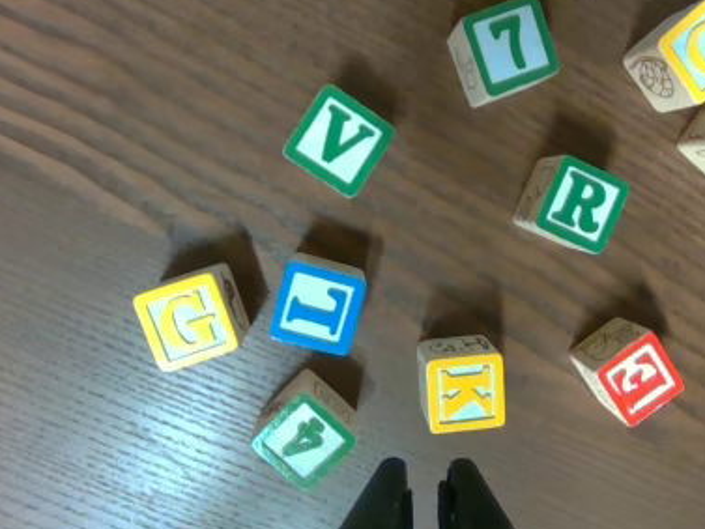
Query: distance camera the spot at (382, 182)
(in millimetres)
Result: Roughly 252 millimetres.
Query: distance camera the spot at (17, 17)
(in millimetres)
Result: Roughly 243 millimetres.
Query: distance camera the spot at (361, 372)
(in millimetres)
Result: Roughly 262 millimetres.
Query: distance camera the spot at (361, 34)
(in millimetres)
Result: Roughly 245 millimetres.
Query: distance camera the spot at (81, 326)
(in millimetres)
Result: Roughly 258 millimetres.
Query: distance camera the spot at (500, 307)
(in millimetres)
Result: Roughly 259 millimetres.
